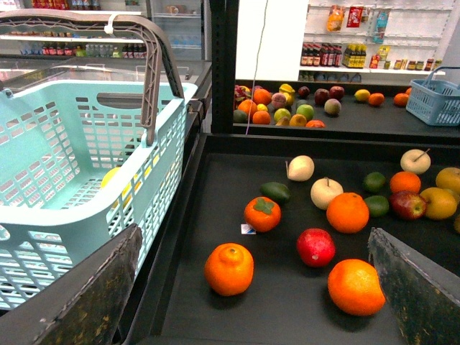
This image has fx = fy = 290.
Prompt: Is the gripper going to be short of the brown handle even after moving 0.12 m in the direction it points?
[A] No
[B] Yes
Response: B

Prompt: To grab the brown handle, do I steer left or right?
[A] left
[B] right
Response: A

